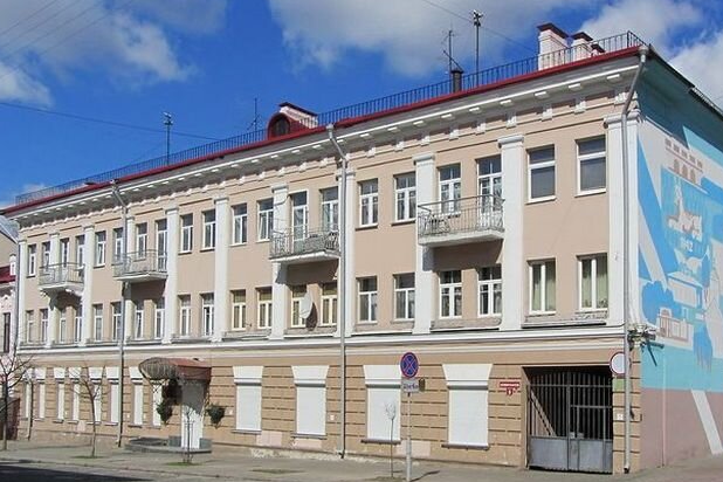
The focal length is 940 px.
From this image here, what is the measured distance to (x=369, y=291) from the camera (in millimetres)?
29042

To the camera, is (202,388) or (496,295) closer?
(496,295)

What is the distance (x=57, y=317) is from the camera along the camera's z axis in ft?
138

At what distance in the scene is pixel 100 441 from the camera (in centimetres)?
3817

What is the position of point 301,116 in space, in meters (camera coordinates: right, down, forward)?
(-2.17, -4.49, 33.96)

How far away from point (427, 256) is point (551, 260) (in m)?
4.10

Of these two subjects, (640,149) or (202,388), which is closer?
(640,149)

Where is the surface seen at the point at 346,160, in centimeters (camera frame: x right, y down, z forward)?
(-46, -254, 2981)

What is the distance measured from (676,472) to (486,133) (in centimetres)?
1015

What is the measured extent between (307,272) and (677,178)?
12022 millimetres

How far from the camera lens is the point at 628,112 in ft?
75.5

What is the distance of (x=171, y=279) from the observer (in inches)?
1411

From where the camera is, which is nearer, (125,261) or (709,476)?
(709,476)

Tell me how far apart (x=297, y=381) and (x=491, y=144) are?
10290 millimetres

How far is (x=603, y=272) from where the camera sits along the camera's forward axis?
2351 cm

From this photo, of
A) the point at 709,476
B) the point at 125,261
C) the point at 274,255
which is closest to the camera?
the point at 709,476

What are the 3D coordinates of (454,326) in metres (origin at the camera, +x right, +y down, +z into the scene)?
(2.60, 2.40, 26.19)

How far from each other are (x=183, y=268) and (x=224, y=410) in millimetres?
5886

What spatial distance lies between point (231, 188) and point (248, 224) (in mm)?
1659

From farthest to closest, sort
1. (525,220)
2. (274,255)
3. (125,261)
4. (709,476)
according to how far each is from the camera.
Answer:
(125,261) → (274,255) → (525,220) → (709,476)

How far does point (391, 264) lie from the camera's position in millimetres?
28153

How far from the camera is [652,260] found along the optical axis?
23.6 metres

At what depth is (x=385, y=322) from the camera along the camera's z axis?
92.5 ft
